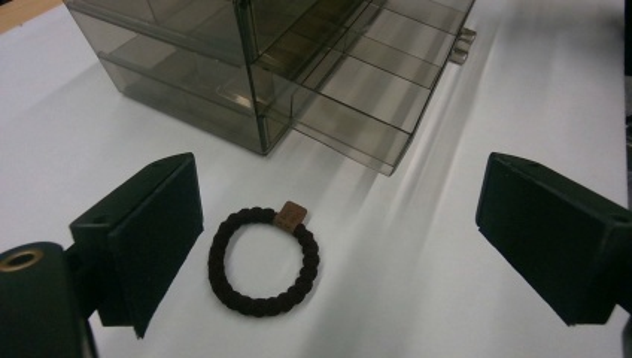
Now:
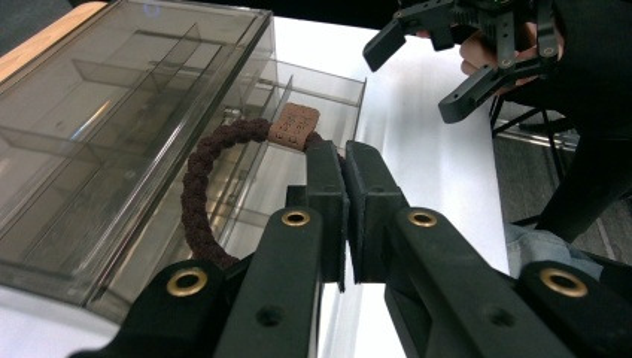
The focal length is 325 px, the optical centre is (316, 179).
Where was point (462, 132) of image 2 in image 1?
[585, 42]
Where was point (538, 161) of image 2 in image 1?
out of view
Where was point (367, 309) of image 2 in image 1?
[454, 163]
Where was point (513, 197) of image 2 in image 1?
hidden
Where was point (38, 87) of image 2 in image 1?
out of view
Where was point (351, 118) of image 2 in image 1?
[459, 14]
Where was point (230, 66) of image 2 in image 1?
out of view
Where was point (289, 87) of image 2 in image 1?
out of view
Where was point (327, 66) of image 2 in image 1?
out of view
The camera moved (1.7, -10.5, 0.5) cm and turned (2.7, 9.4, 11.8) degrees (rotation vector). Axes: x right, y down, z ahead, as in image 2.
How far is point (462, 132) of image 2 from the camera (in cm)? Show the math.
Same point in image 1: (585, 42)
Lens distortion: small
Corrected for the turn = (585, 42) rotated by (-2.7, -9.4, -11.8) degrees = (475, 32)
Disparity in y = 32 - 132 = -100 px
Pixels from centre = 32 - 179 = -147 px
Depth = (focal length * move down - pixels from centre * move ahead) / disparity = (325 * (-10.5) - (-147) * 0.5) / (-100) = (-3412.5 - (-73.5)) / (-100) = -3339 / (-100) = 33.4 cm
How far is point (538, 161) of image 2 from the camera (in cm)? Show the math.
Same point in image 1: out of view, so can't triangulate
Depth by eye ≈ 117.8 cm
